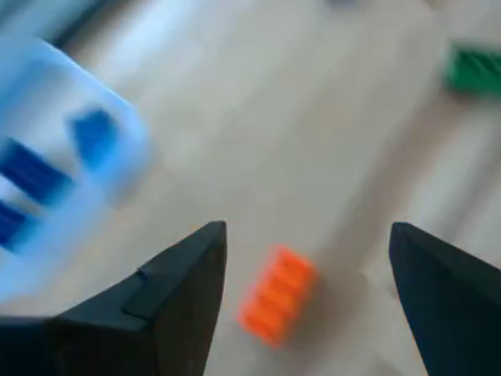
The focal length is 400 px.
- finger-to-orange block at (279, 295) gap: 19.8 cm
